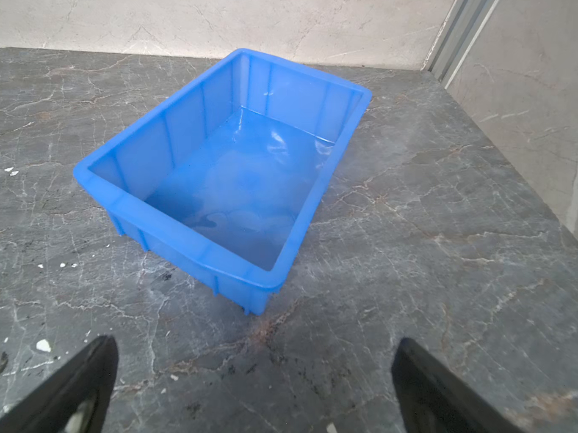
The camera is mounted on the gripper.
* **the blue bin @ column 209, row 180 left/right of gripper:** Left
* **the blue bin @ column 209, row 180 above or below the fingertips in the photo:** Above
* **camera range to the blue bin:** 242 mm
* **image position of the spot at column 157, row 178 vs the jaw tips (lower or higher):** Higher
